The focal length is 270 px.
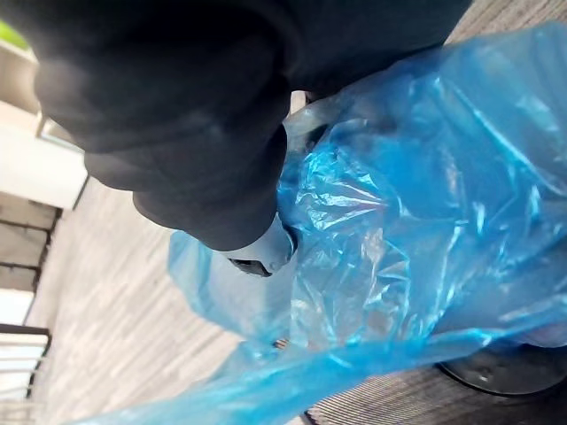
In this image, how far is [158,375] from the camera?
0.988 m

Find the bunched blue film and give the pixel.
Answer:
(399,222)
